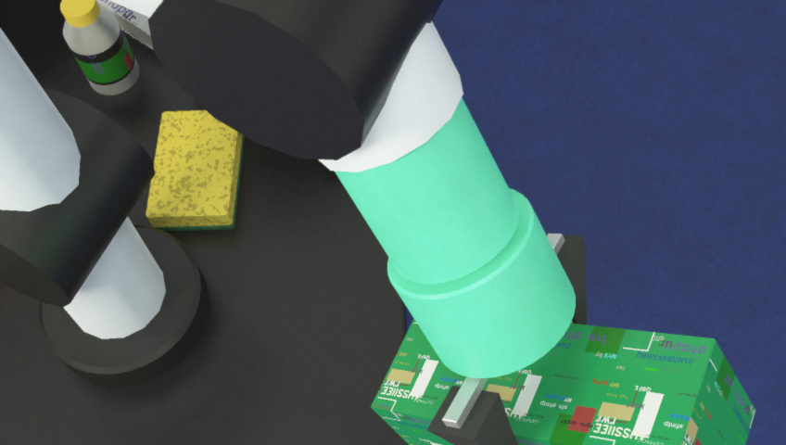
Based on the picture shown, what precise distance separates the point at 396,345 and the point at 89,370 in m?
0.23

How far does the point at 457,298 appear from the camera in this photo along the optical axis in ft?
1.65

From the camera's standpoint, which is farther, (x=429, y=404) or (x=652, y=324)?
(x=652, y=324)

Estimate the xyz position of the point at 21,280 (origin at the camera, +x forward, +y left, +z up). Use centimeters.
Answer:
(69.2, 24.1, -3.8)

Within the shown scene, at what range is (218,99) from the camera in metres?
0.45

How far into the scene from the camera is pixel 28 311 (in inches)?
34.18

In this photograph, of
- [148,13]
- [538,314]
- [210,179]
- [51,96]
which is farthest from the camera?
[210,179]

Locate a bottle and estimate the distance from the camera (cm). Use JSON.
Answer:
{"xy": [99, 46], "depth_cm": 91.6}

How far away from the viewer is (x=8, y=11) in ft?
3.40

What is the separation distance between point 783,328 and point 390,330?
2.939 feet

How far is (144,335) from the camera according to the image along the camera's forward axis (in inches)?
31.82

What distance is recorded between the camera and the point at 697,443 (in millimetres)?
526

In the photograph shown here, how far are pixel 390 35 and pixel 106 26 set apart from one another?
1.841ft

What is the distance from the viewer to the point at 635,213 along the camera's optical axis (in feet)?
5.38

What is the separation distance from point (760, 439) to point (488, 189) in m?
1.10

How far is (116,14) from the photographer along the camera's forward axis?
3.257 feet

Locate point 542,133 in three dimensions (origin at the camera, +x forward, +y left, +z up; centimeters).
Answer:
(172.7, -24.3, 14.4)

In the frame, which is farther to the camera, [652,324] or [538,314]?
[652,324]
